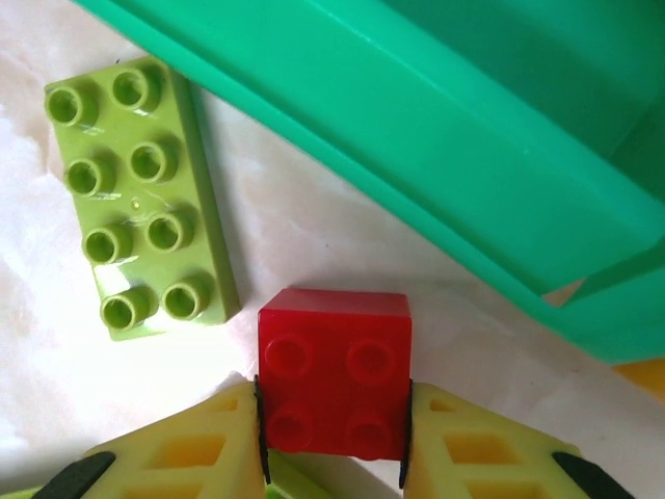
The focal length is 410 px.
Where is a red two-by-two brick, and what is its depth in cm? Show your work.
Location: (335, 353)
Opposite edges: (328, 453), (337, 292)
Apparent span = √((337 - 328)² + (453 - 292)²) = 161 px
Real span ≈ 3.4 cm
Distance from the camera = focal length × real span / apparent span = 410 × 3.4 / 161 = 8.7 cm
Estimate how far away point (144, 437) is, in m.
0.067
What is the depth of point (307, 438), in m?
0.080
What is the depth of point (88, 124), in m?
0.092
